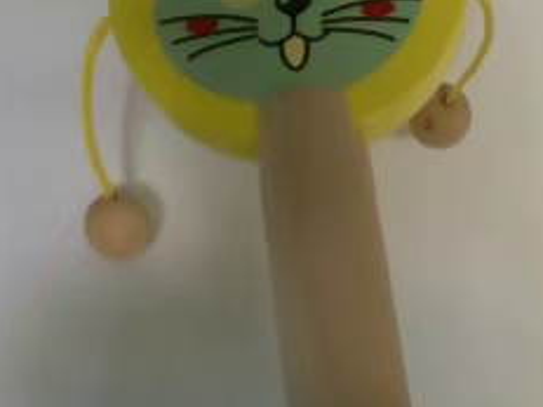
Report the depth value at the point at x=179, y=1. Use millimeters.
120 mm

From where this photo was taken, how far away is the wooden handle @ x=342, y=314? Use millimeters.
98 mm

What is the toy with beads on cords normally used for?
Making rattling or drumming sounds

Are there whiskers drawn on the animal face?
Yes, there are

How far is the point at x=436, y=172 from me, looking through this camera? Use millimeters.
174 mm

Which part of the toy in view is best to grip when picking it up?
Its wooden handle

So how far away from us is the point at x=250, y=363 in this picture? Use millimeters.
152 mm

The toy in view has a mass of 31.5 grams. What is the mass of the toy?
The toy has a mass of 31.5 grams.

